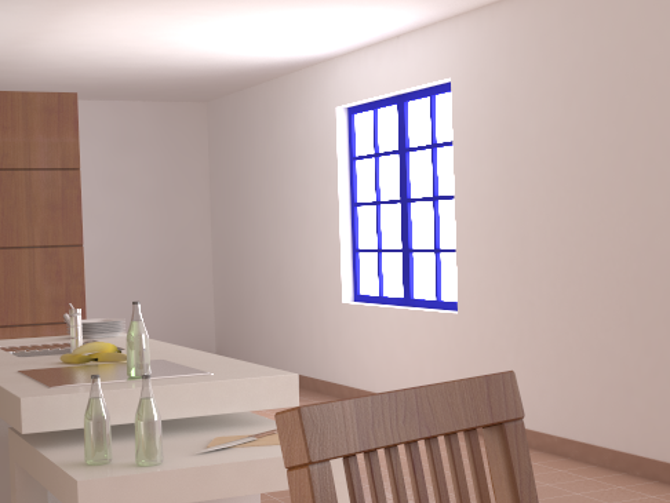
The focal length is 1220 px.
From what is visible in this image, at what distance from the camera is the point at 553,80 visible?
6.40m

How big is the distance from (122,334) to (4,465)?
1.28 m

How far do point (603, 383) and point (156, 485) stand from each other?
351cm

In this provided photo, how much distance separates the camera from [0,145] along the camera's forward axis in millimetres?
6333

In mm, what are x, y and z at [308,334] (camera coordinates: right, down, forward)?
(-208, 650, 9617)

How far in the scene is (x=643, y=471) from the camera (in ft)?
19.0

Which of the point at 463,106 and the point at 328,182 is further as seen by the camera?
the point at 328,182

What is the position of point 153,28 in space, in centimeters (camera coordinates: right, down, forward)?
(-109, -135, 750)

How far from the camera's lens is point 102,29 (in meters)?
7.51

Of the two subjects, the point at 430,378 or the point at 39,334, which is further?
the point at 430,378

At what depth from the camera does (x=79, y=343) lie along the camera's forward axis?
183 inches

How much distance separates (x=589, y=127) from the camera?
6120mm

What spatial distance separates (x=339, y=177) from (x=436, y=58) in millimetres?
1675

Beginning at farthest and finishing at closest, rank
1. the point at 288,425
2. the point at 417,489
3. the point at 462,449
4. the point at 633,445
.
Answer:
1. the point at 462,449
2. the point at 633,445
3. the point at 417,489
4. the point at 288,425

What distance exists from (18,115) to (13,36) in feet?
4.93

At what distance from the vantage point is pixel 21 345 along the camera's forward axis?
17.1ft

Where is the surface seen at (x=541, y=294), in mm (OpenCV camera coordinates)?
(1119, 232, 6578)

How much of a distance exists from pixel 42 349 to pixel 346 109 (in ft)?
14.6

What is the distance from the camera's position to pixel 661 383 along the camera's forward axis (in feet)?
18.6

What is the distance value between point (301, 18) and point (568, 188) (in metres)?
2.01

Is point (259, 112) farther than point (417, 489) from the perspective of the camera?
Yes

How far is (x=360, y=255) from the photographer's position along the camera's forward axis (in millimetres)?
9053

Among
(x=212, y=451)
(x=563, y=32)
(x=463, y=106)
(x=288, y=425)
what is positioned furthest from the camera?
(x=463, y=106)
